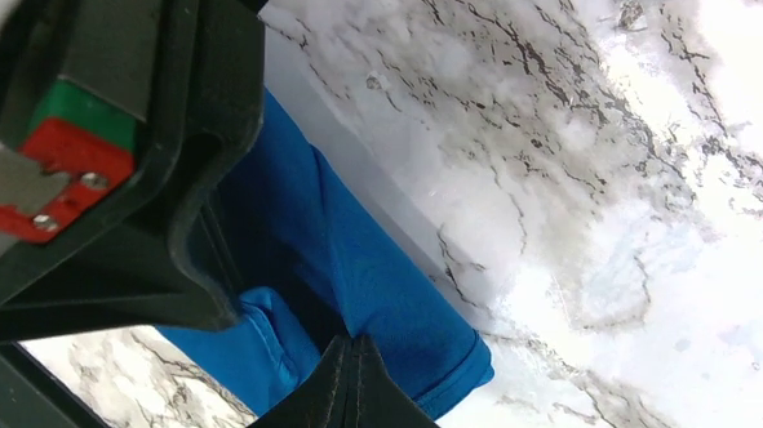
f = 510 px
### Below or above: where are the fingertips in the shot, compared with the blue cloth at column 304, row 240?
Below

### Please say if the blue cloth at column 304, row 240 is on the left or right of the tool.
Left

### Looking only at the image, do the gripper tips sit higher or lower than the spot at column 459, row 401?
Higher

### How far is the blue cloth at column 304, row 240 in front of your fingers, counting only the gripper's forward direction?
3.4 centimetres

